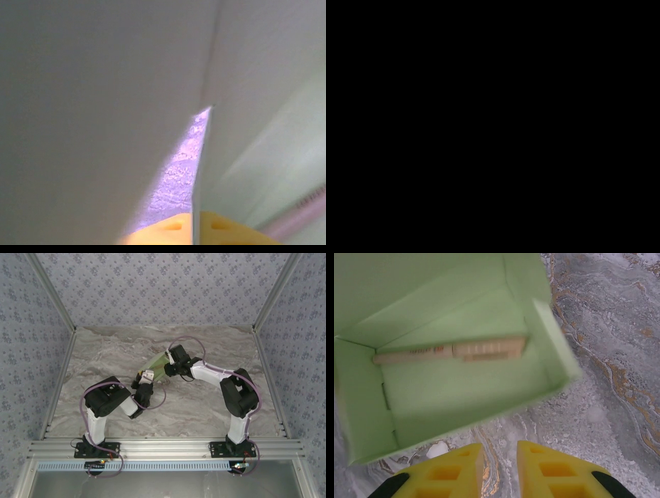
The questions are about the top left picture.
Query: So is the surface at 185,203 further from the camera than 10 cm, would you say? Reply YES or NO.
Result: YES
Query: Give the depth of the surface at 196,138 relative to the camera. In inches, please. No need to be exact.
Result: Roughly 10 in from the viewpoint.
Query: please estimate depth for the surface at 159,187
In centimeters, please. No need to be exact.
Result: 22 cm from the camera.
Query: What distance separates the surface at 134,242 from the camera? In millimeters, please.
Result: Its depth is about 71 mm.
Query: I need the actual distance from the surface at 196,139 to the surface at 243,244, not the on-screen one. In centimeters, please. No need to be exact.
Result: That's roughly 18 cm.
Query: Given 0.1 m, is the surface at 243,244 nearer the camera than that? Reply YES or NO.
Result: YES
